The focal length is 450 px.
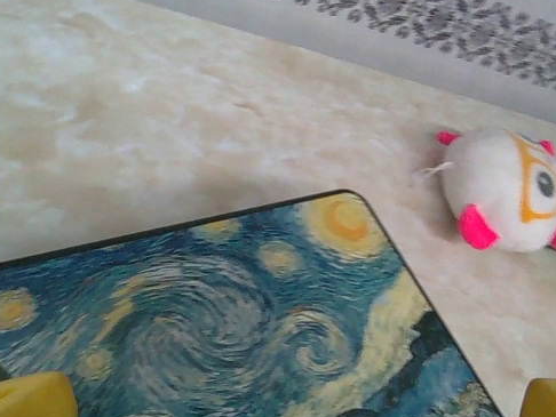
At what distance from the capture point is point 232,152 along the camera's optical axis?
0.367 meters

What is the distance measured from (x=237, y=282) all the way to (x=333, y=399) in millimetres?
65

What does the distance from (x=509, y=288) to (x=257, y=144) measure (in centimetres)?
25.3

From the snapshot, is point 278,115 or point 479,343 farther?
point 278,115

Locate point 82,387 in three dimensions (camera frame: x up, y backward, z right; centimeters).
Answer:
(-6.4, -15.7, -6.9)

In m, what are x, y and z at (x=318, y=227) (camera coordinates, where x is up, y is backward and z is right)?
(-0.010, -0.236, 0.022)

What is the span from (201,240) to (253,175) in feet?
0.517

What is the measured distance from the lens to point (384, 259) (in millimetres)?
240

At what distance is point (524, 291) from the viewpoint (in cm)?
38.9

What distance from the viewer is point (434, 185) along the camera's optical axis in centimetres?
43.1

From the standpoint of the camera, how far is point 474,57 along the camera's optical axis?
0.530m

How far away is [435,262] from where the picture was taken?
373 millimetres

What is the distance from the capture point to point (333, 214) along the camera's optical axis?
0.246 meters

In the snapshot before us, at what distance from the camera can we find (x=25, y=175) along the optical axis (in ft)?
0.967

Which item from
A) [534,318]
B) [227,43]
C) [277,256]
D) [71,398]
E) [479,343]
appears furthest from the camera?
[227,43]

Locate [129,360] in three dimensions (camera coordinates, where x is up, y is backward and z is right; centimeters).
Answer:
(-5.7, -16.8, -5.6)

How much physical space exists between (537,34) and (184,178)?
1.454 ft

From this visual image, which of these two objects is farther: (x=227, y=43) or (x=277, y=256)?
(x=227, y=43)

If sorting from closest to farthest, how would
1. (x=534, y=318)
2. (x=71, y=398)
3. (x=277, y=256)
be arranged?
(x=71, y=398) < (x=277, y=256) < (x=534, y=318)

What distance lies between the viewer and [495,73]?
549mm

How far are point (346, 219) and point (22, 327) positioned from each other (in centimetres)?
15.9

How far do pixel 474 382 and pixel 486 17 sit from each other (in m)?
0.428

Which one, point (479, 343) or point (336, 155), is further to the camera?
point (336, 155)
